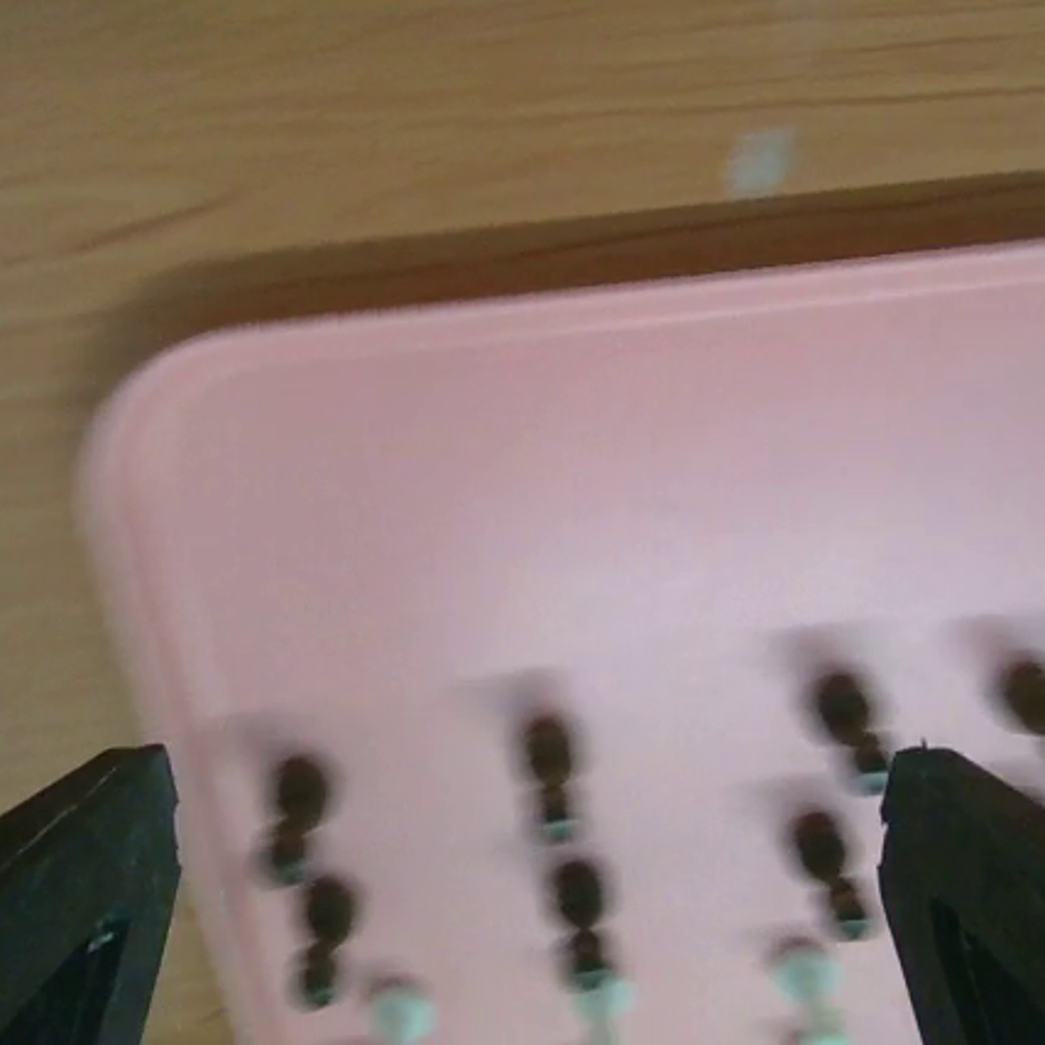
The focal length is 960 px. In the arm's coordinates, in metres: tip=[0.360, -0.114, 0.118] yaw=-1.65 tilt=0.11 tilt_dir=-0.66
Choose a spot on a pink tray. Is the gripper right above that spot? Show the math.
Pink tray: at (622, 505)
Spot straight below the gripper: (501, 461)
Gap right in the image ≈ 0.025 m
Gap up in the image ≈ -0.010 m
Image right, in the arm's axes = (cos(yaw), sin(yaw)) = (cos(-1.65), sin(-1.65)) = (-0.079, -0.997)
Image up, in the arm's axes = (-sin(yaw), cos(yaw)) = (0.997, -0.079)
Move = gap right × image right + gap up × image up = 0.025 × (-0.079, -0.997) + (-0.010) × (0.997, -0.079) = (-0.012, -0.024) m
New position = tip + move = (0.360, -0.114) + (-0.012, -0.024) = (0.348, -0.138) m
Length of the move = √((-0.012)² + (-0.024)²) = 0.027 m
Lined up (within 0.02 m)? 0.027 ≥ 0.02, so no
